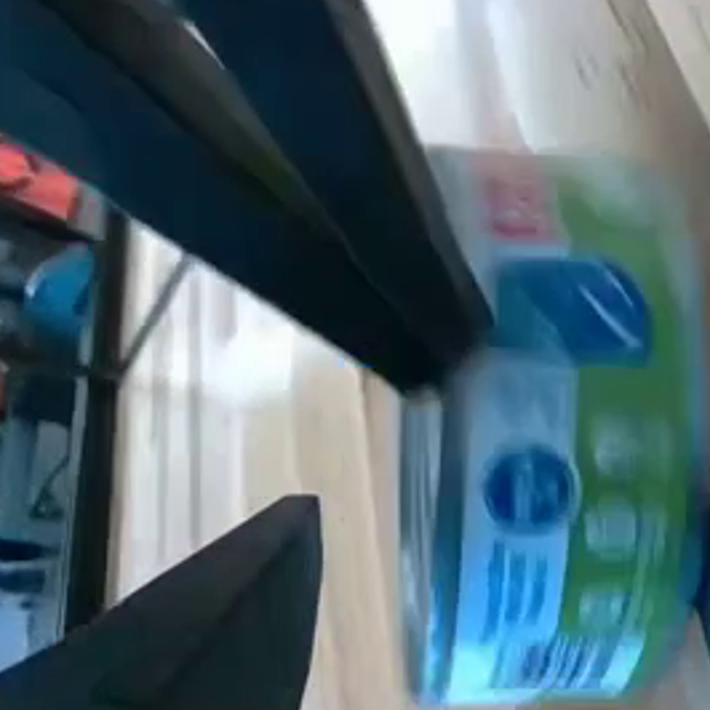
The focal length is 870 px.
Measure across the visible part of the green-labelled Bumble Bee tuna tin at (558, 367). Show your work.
Physical span ≈ 6.8 cm
Opposite edges: (545, 700), (567, 159)
Span in the image = sqrt((567 - 545)^2 + (700 - 159)^2) = 541 px
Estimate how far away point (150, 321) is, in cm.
46.7
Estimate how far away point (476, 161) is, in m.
0.11
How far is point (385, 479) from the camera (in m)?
0.22
